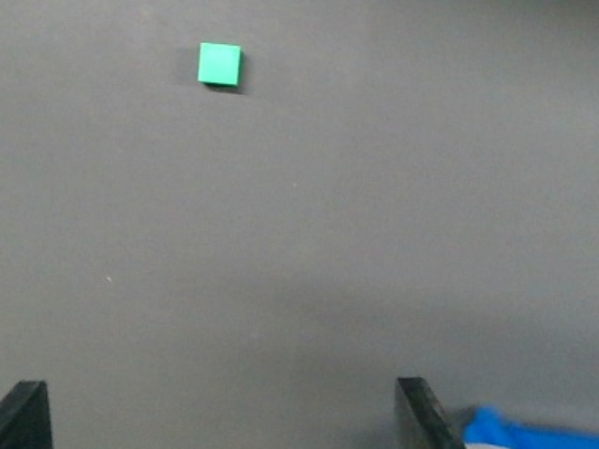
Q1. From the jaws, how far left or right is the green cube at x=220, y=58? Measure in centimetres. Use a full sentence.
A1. The left/right gap between the gripper fingers and the green cube at x=220, y=58 measures 2.8cm left.

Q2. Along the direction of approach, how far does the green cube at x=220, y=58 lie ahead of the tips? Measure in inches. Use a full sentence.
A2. Moving straight along its axis, the tool tip reaches the level of the green cube at x=220, y=58 after 15.5in.

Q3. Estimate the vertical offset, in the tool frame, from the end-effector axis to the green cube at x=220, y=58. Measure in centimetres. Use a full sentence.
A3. In gripper coordinates, the vertical correction needed to align with the green cube at x=220, y=58 is 15.3cm up.

